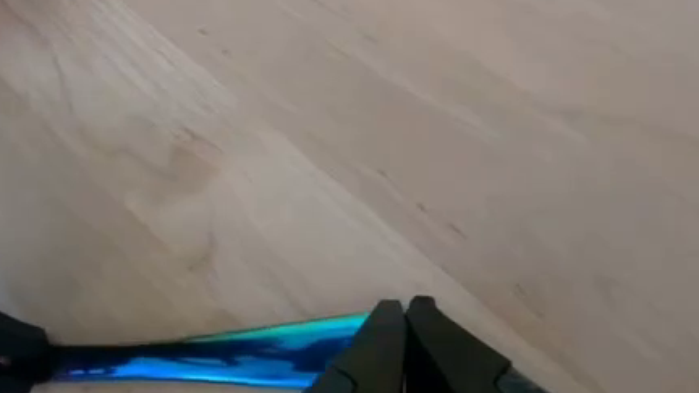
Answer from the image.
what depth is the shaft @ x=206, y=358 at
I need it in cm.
14.5
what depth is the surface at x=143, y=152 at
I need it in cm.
16.5
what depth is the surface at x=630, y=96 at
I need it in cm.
13.1
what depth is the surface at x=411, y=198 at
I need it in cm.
14.0
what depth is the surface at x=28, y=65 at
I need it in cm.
18.4
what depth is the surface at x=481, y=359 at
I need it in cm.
7.5
